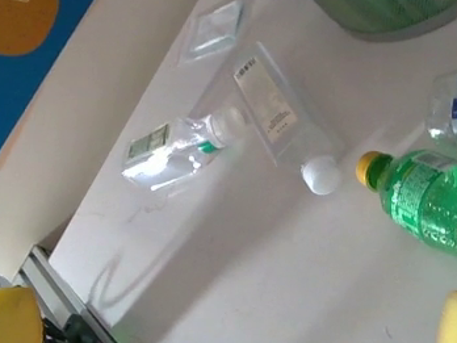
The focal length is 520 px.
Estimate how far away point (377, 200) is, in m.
0.43
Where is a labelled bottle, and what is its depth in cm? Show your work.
Location: (294, 139)
Edges: (263, 140), (306, 107)
Apparent size = sqrt((306 - 263)**2 + (140 - 107)**2) = 54 px
True size ~ 4.9 cm
Depth = focal length * true size / apparent size = 520 * 4.9 / 54 = 47.2 cm
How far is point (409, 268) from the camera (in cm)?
38.1
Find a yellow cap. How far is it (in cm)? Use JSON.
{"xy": [364, 162], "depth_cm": 41.6}
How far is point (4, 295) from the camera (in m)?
0.09
